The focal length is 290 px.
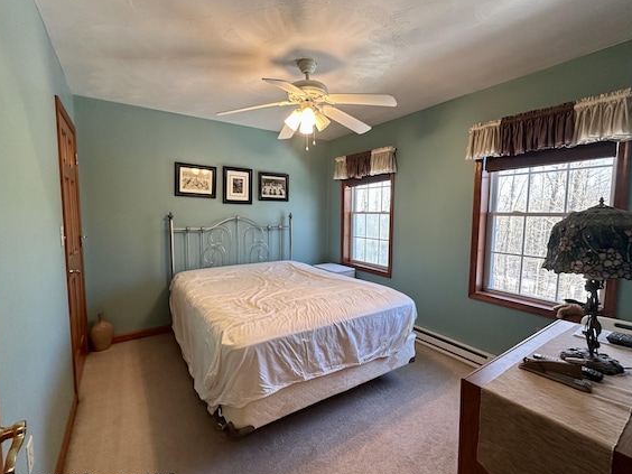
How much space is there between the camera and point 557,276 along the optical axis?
8.16ft

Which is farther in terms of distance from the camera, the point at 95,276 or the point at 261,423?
the point at 95,276

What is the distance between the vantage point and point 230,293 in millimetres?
2555

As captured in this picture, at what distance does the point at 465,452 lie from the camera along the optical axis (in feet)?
3.79

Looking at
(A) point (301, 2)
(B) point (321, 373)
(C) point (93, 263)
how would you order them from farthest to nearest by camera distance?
(C) point (93, 263), (B) point (321, 373), (A) point (301, 2)

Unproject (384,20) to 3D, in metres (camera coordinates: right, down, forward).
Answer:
(0.43, -1.35, 1.81)

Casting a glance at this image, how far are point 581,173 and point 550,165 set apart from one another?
20cm

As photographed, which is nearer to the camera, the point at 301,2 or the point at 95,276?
the point at 301,2

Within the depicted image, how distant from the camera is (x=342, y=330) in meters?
2.05

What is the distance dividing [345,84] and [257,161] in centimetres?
176

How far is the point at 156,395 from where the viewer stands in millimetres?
2303

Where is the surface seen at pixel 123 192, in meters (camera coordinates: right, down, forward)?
(-2.15, -0.50, 3.21)

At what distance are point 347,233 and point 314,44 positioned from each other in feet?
9.45

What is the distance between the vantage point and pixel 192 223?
364 cm

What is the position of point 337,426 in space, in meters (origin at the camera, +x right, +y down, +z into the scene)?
(0.15, 1.32, 2.03)

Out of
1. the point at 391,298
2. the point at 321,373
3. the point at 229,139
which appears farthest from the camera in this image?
the point at 229,139

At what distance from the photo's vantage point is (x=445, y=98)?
2.99m

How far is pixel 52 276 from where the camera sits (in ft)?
5.63

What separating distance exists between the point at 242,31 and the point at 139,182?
218 centimetres

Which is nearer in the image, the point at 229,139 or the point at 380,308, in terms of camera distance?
the point at 380,308

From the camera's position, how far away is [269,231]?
425 cm

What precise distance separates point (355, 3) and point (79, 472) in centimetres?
310

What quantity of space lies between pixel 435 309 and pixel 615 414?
7.66 ft
